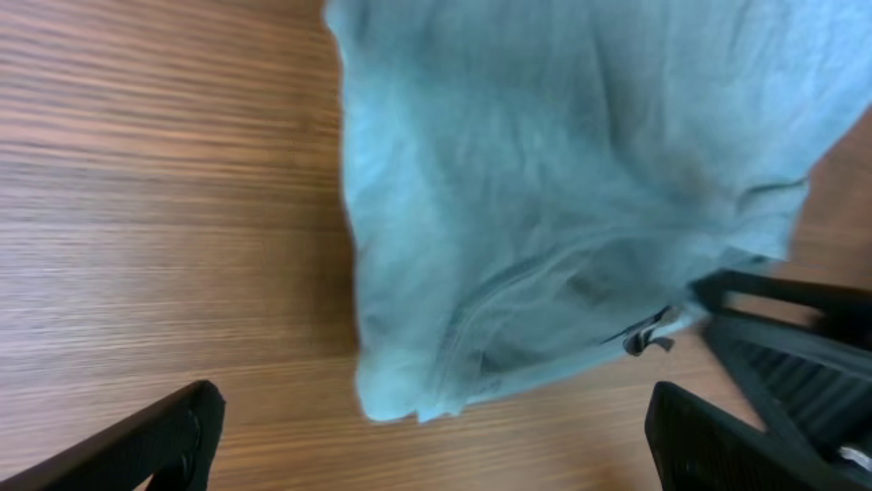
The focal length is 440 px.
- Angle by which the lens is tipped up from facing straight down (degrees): 38°
